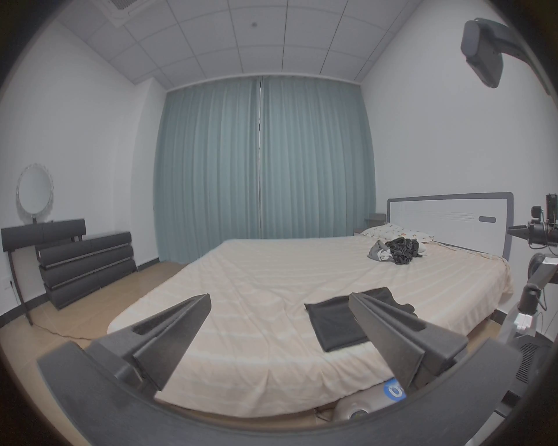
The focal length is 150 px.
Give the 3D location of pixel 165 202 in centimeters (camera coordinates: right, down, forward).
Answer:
(-166.2, -30.3, 190.4)

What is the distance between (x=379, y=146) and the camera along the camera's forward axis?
1769mm

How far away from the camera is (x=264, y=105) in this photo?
1835 millimetres

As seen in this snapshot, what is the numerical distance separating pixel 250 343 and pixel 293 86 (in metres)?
2.856

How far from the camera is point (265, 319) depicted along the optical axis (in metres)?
0.389

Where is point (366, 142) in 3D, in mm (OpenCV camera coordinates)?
(1344, -1233, 1937)

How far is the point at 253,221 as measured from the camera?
1978mm

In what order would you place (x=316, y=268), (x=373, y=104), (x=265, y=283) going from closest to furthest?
(x=265, y=283)
(x=316, y=268)
(x=373, y=104)

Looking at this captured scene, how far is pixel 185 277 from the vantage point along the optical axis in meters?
0.636

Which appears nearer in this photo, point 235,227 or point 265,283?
point 265,283

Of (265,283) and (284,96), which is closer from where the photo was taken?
(265,283)

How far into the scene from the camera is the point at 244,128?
186.1cm

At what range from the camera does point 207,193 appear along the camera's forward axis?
6.280 ft

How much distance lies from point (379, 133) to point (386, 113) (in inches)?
12.65

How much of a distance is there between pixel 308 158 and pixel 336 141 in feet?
1.701

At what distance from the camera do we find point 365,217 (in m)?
2.059

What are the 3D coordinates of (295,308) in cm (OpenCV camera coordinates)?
(5.4, 27.3, 44.2)

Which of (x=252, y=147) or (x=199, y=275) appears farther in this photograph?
(x=252, y=147)

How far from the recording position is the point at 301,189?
1.970m

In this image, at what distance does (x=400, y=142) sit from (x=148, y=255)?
3.675 meters

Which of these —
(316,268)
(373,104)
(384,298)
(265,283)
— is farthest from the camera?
(373,104)

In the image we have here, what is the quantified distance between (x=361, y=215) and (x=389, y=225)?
491 mm

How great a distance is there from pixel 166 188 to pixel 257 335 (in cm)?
236.9
